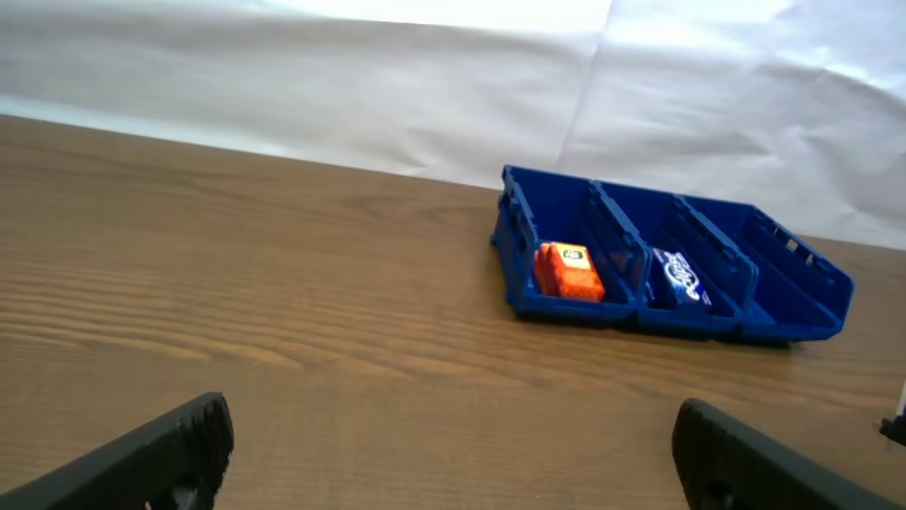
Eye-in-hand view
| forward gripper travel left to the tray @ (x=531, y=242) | 282 mm |
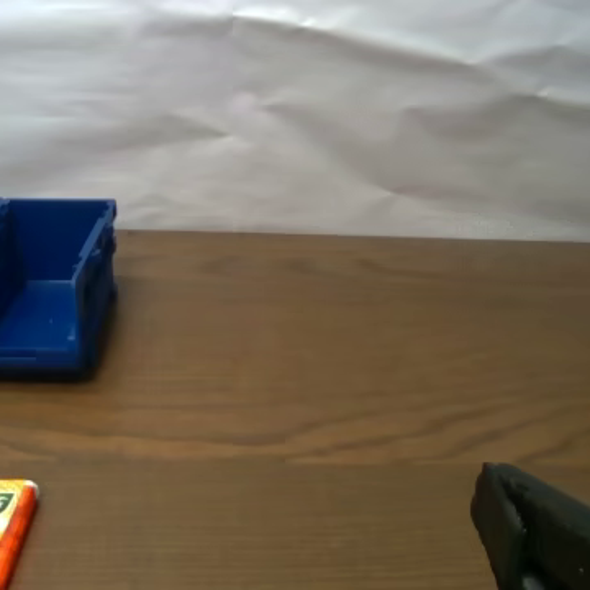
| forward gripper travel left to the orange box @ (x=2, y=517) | 105 mm |
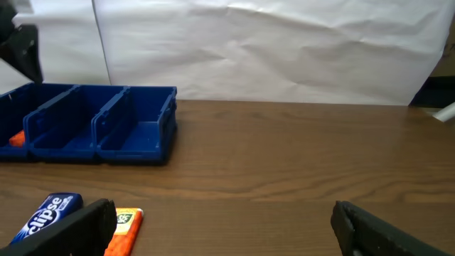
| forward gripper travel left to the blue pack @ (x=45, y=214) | 105 mm |
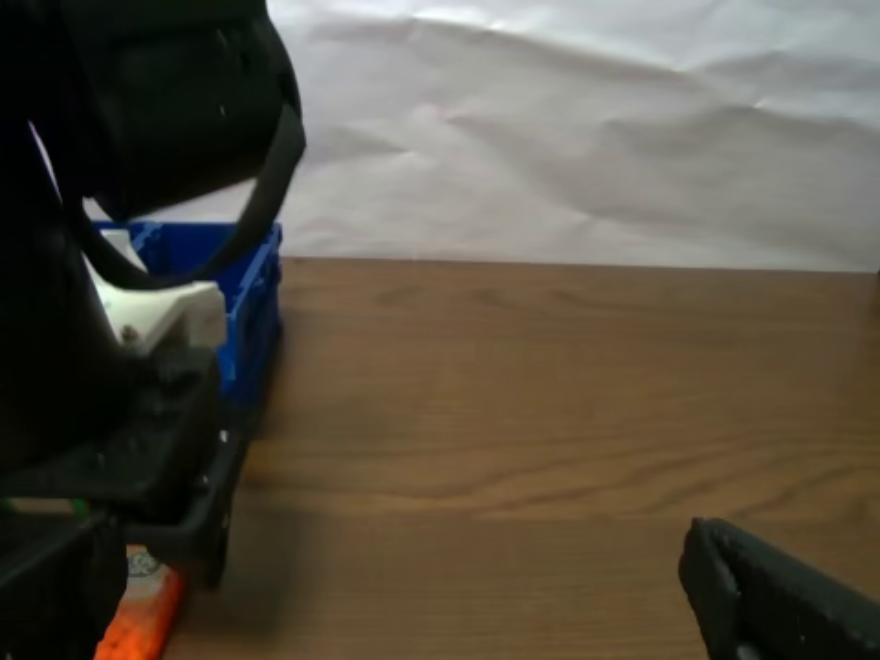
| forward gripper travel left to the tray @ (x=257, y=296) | 283 mm |
